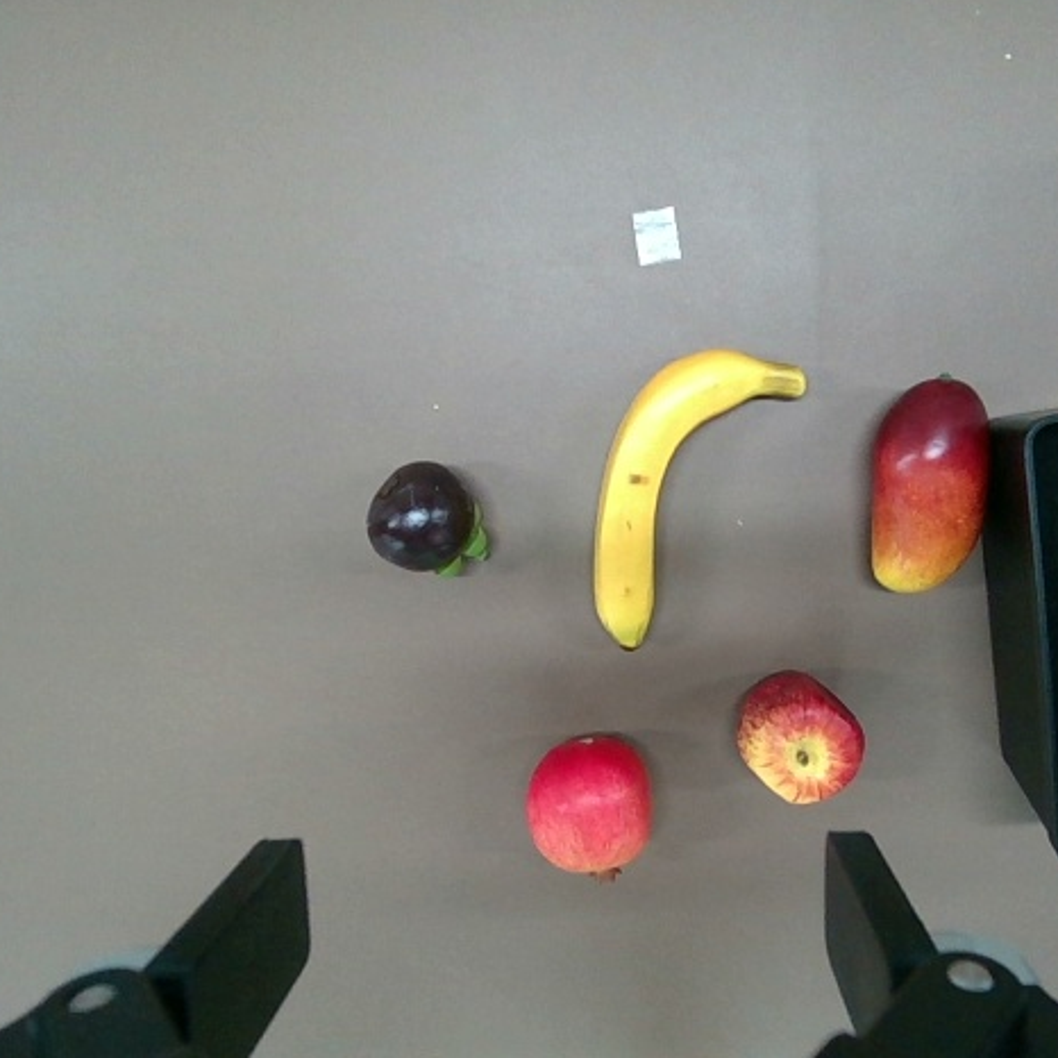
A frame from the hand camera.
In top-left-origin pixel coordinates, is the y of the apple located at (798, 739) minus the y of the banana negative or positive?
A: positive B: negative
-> A
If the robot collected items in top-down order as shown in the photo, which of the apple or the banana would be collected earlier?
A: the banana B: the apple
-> A
